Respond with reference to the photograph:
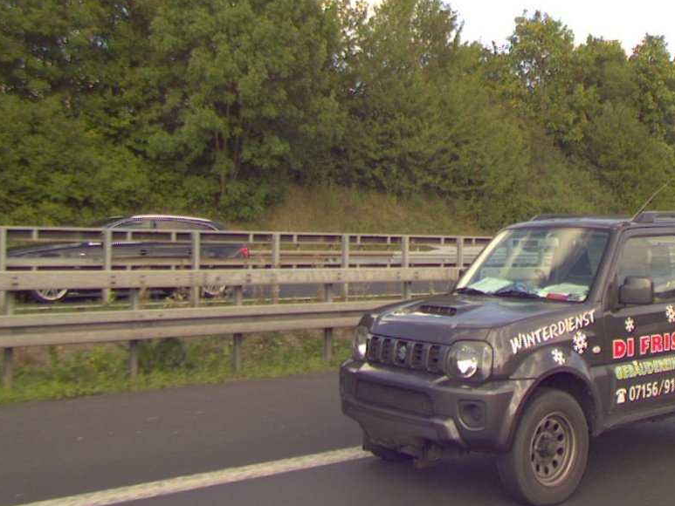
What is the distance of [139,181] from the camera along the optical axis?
105ft

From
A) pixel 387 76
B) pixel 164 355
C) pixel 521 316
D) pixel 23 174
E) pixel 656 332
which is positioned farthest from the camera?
pixel 387 76

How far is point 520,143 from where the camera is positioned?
4333 cm

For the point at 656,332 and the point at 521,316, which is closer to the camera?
the point at 521,316

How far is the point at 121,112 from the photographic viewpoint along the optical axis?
106 ft

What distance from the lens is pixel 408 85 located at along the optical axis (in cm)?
4044

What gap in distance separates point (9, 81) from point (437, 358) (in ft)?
104

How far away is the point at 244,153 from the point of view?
32.7m

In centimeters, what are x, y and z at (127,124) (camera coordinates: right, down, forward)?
(-759, -453, 3254)

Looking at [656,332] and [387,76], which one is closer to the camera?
[656,332]

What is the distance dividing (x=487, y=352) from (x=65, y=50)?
28.8m

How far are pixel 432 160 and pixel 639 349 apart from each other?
36.5 meters

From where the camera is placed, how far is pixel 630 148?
4861 centimetres

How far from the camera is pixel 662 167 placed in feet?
172

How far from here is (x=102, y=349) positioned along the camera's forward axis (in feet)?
36.8

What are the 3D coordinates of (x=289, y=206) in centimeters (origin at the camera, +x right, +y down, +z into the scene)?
(-195, -188, 3672)

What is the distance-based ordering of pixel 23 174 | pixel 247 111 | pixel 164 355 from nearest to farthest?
pixel 164 355 < pixel 23 174 < pixel 247 111

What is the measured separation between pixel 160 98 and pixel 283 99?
5.82 meters

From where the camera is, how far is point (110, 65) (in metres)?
32.5

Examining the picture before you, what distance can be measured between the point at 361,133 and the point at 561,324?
116 ft

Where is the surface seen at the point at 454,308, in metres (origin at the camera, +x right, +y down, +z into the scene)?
(0.77, 0.35, 5.60)

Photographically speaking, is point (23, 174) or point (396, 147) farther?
point (396, 147)

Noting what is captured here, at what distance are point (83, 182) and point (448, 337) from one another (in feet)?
86.9
